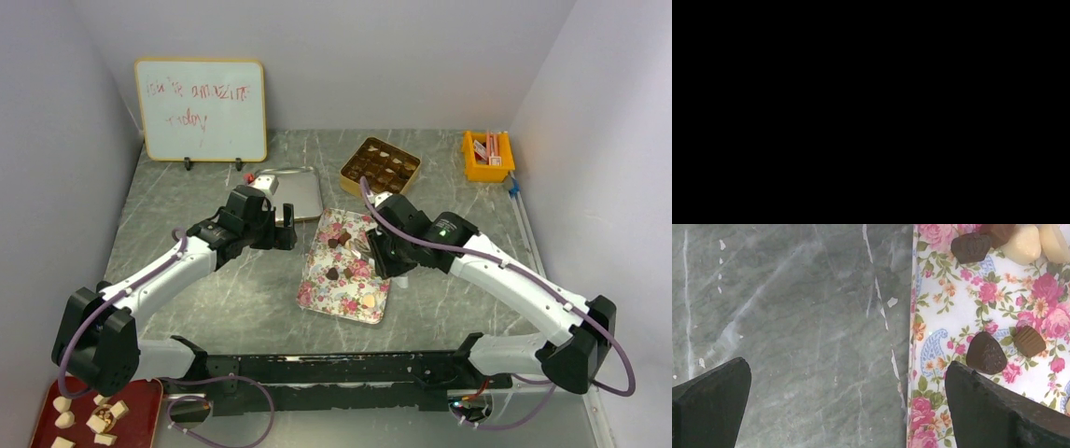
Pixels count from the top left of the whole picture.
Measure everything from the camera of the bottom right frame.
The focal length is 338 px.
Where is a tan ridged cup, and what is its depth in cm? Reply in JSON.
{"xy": [1029, 340], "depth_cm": 27.6}
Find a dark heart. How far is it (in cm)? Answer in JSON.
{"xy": [986, 353], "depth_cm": 26.9}
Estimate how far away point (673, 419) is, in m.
0.089
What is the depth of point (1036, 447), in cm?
7.3
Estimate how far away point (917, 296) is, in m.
0.263
